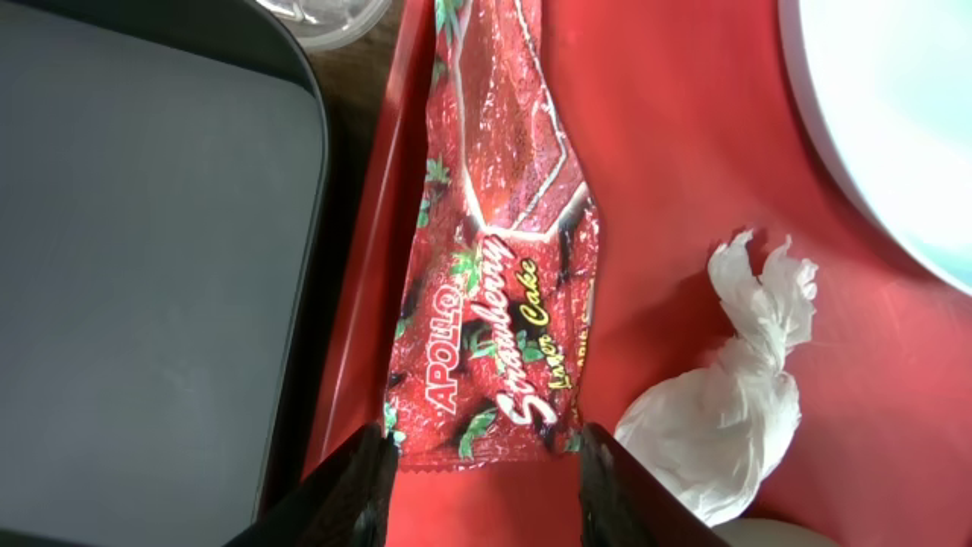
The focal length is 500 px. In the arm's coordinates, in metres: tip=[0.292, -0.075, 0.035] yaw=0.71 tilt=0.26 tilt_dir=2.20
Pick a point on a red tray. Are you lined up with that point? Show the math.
Red tray: pixel (665, 70)
Where the gripper would land: (480, 375)
Offset right in the image ~ 0.045 m
Offset up in the image ~ 0.079 m
Image right, in the arm's axes = (cos(yaw), sin(yaw)) = (cos(0.71), sin(0.71)) = (0.758, 0.652)
Image up, in the arm's axes = (-sin(yaw), cos(yaw)) = (-0.652, 0.758)
Move = offset right * image right + offset up * image up = 0.045 * (0.758, 0.652) + 0.079 * (-0.652, 0.758) = (-0.017, 0.089) m
Target = tip + move = (0.292, -0.075) + (-0.017, 0.089) = (0.275, 0.014) m
Distance to move = sqrt((-0.017)**2 + 0.089**2) = 0.091 m
Lined up (within 0.02 m)? 0.091 >= 0.02, so no
